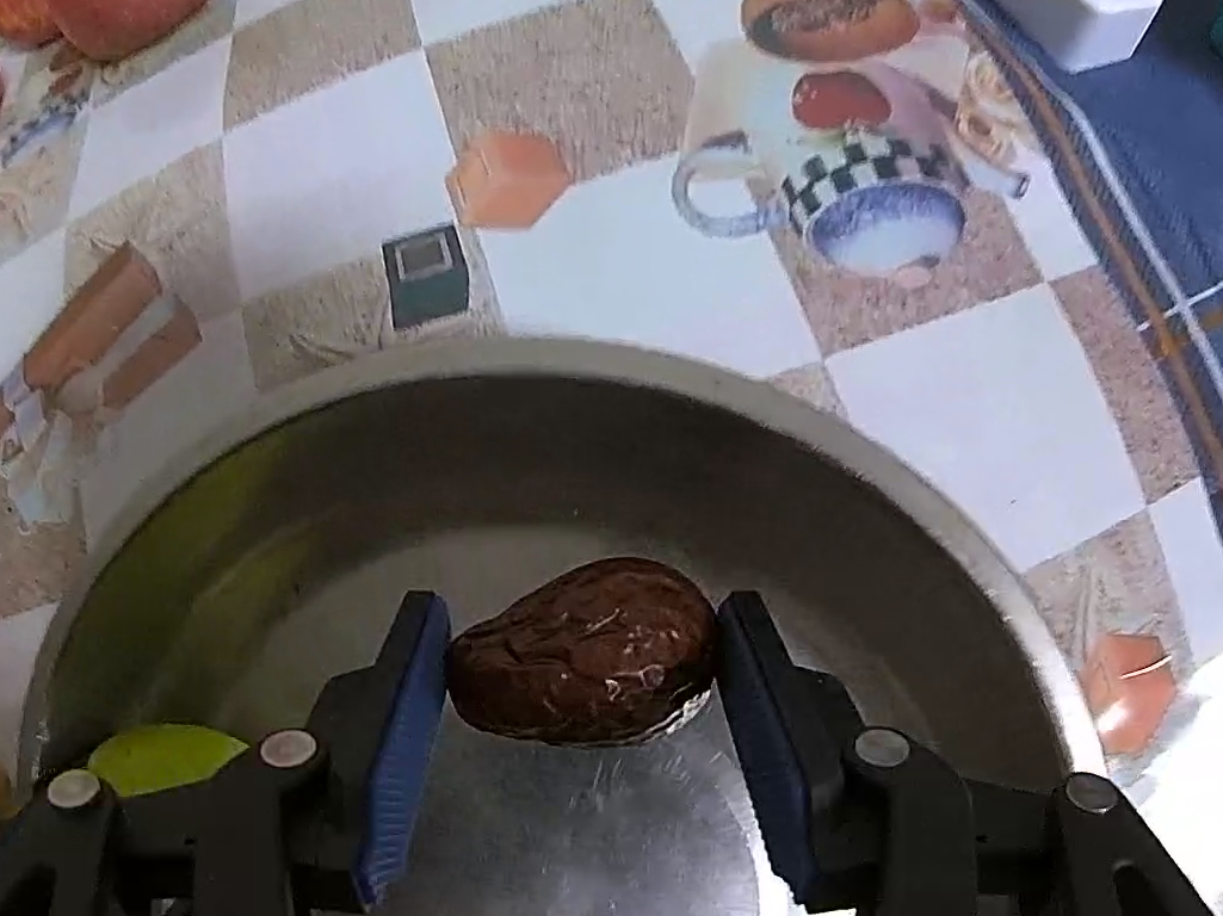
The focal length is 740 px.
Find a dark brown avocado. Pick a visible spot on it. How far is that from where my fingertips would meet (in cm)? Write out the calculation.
Where the fingertips would meet: at (581, 626), depth ≈ 12.9 cm
Dark brown avocado: at (581, 664), depth ≈ 10.3 cm
Ahead = object depth - fingertip depth = 10.3 - 12.9 = -2.6 cm
Right of the fingertips ≈ 0.0 cm
Down from the fingertips ≈ -0.2 cm
Distance = √(ahead² + right² + down²) = √((-2.6)² + 0.0² + (-0.2)²) = 2.6 cm
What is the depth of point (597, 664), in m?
0.102
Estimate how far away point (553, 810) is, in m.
0.139
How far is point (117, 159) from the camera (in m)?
0.203
